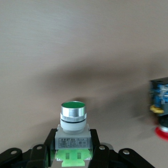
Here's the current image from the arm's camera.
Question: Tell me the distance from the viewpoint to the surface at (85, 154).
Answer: It's about 5.3 inches away.

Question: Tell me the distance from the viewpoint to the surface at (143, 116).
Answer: It's about 7.6 inches away.

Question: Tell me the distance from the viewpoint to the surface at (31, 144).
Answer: It's about 7.5 inches away.

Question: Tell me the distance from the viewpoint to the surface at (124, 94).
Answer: It's about 7.2 inches away.

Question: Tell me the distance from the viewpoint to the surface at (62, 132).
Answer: It's about 5.5 inches away.

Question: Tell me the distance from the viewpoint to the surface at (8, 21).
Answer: It's about 6.0 inches away.

